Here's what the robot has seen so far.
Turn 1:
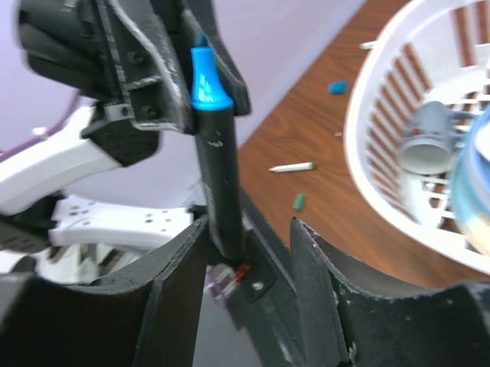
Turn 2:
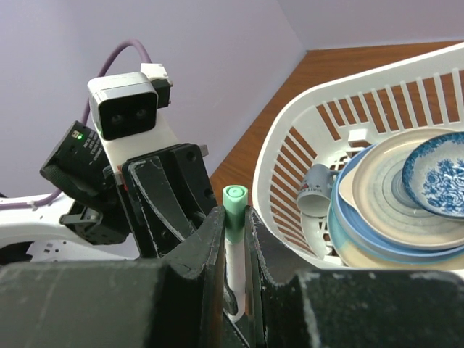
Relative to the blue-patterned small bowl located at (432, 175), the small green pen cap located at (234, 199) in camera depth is closer.
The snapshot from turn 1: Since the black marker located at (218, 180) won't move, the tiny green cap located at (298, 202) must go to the left in the image to meet it.
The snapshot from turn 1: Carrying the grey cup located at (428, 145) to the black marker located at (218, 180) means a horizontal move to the left in the frame.
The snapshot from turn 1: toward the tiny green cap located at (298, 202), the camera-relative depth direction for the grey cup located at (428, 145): farther
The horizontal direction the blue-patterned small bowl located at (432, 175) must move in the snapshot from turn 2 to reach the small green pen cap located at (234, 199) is left.
